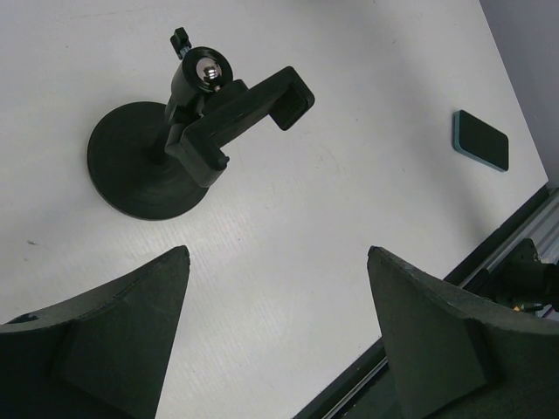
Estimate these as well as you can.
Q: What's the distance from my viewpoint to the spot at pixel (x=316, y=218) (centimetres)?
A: 40.1 centimetres
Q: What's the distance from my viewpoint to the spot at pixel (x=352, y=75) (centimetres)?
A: 45.8 centimetres
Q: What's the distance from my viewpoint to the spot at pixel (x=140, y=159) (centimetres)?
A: 30.4 centimetres
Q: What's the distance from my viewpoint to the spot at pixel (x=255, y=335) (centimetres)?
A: 34.8 centimetres
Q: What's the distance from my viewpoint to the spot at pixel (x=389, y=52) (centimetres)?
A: 49.9 centimetres
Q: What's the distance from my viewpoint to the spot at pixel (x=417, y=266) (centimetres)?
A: 47.1 centimetres
